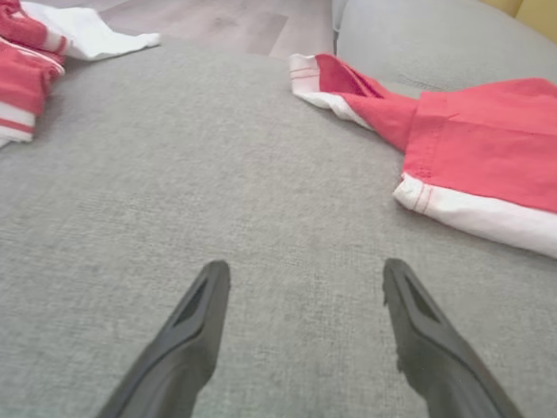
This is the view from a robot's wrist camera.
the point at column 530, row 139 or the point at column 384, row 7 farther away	The point at column 384, row 7
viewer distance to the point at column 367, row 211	201 mm
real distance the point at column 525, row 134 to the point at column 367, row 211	111 mm
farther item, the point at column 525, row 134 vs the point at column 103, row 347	The point at column 525, row 134
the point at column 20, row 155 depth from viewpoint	202 mm
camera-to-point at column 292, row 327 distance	146 mm
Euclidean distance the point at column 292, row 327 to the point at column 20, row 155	162 mm
